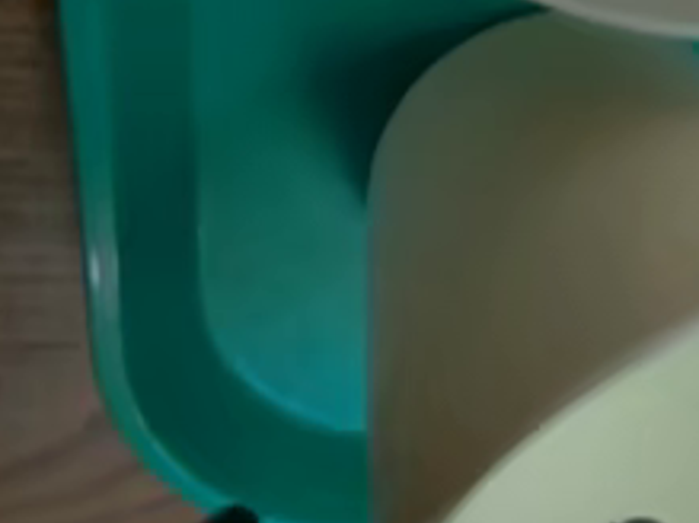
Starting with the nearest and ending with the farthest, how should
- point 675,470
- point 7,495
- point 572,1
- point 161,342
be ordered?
1. point 572,1
2. point 675,470
3. point 161,342
4. point 7,495

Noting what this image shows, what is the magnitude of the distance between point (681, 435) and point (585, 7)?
0.204 feet

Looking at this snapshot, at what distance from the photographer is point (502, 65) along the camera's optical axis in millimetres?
136

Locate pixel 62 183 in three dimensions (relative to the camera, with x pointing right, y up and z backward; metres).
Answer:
(-0.043, 0.012, -0.162)

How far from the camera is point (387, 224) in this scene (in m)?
0.131

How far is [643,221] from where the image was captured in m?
0.088

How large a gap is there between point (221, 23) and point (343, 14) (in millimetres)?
17

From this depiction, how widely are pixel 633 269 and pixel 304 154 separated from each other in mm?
85

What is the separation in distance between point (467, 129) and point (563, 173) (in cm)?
2.6

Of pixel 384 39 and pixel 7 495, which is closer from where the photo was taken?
pixel 384 39

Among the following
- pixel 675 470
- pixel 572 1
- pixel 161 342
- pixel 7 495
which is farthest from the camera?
pixel 7 495

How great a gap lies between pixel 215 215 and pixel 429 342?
0.242 feet

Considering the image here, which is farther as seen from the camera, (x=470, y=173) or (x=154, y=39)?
(x=154, y=39)

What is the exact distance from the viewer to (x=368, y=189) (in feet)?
0.543

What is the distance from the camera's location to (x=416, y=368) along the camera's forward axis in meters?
0.098

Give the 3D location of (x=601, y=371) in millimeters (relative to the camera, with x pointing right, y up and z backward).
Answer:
(19, -8, -75)

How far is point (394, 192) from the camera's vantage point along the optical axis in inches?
5.28

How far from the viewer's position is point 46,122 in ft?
0.511

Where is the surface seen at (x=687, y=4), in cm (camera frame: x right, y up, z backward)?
(3.5, 2.6, -10.2)

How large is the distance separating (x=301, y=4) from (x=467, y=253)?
2.38 inches

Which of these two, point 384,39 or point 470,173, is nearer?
point 470,173

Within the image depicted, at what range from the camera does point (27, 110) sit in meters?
0.155

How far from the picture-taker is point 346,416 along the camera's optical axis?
0.191 meters
